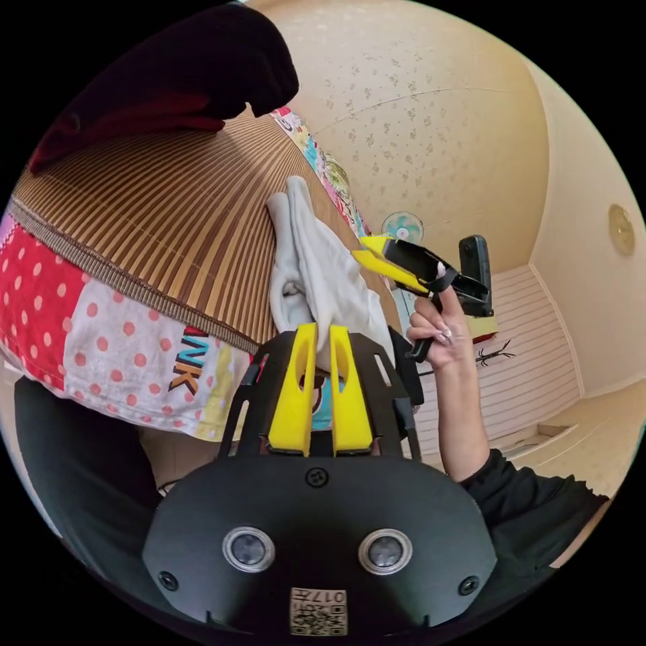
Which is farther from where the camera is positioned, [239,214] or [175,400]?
[239,214]

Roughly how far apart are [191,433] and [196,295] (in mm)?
139

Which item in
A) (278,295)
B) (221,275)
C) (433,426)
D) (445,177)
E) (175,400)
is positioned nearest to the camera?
(175,400)

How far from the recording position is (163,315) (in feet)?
0.410

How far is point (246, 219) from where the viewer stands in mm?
253

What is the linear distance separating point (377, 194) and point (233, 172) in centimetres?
190.6

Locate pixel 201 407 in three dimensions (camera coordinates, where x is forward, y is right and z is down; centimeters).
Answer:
(15.4, -12.1, 7.7)

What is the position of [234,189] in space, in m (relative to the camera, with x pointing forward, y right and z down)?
(0.241, -0.149, -0.228)

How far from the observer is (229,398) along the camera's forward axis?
0.179m

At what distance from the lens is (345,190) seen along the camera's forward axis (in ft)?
3.941

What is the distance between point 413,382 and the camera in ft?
3.298

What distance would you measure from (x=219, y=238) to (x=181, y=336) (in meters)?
0.131

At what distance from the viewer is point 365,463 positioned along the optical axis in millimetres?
50

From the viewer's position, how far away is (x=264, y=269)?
0.270m

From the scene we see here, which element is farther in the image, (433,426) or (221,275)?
(433,426)

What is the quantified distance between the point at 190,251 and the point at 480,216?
117.89 inches

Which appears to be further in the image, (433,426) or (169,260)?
(433,426)

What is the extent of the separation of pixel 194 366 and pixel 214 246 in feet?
0.451

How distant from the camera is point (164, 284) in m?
0.127

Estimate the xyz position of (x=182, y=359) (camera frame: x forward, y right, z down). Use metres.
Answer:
(0.138, -0.125, 0.027)

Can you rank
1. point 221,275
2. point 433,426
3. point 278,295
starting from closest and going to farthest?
point 221,275, point 278,295, point 433,426

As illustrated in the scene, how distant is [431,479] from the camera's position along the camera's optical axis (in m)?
0.044

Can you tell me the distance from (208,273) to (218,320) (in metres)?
0.053
